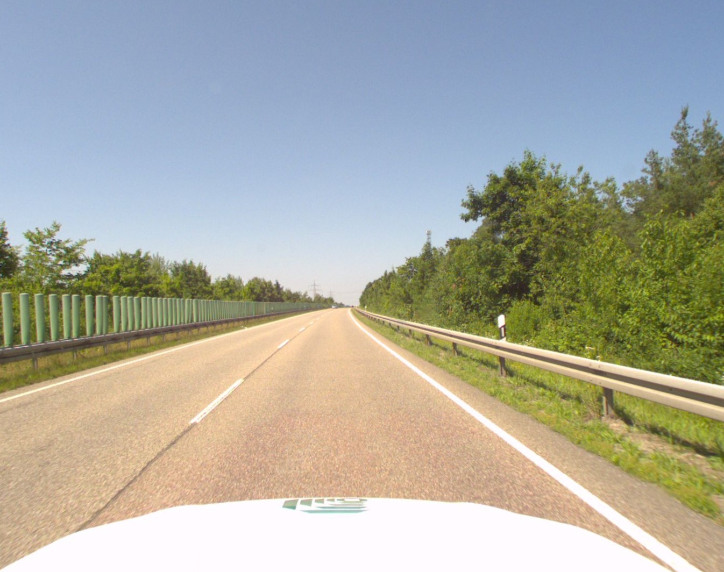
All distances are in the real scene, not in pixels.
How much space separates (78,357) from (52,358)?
1135mm

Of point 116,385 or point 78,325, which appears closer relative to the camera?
point 116,385

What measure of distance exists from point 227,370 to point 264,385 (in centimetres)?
271

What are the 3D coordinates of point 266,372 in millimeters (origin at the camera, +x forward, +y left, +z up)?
(11301, 2157, -1897)

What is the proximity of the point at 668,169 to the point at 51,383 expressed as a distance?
1897 inches

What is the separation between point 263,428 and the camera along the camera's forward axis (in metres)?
6.26

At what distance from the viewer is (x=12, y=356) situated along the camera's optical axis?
34.7 ft

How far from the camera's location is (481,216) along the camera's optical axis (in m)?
27.3

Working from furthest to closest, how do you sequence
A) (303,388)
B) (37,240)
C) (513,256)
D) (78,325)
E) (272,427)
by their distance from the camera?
1. (37,240)
2. (513,256)
3. (78,325)
4. (303,388)
5. (272,427)

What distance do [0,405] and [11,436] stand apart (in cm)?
247

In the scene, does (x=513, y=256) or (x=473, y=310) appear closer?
(x=513, y=256)

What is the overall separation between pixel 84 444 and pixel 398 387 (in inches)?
207

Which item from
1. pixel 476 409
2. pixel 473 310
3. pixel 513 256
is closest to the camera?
pixel 476 409

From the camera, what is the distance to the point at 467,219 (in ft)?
88.5

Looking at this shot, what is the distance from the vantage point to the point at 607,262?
16.4 m

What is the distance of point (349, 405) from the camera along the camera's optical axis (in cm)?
764

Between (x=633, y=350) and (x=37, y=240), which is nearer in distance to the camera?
(x=633, y=350)

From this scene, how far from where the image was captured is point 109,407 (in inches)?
299

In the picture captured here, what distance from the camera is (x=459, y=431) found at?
6138 millimetres

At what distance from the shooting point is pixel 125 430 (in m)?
6.10

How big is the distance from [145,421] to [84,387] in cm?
367

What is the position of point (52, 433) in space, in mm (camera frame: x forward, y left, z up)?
(5949, 3768, -1763)

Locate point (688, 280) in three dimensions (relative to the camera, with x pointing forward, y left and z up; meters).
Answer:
(10.37, -6.03, 0.09)
